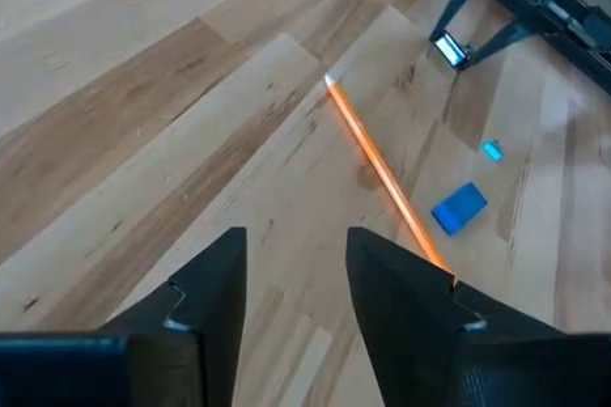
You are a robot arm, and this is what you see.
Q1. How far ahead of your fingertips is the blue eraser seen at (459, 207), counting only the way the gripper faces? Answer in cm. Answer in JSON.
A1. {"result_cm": 16.6}

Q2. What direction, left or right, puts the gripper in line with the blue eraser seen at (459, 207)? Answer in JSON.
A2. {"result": "right"}

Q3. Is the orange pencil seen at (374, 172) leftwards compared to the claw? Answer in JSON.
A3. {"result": false}

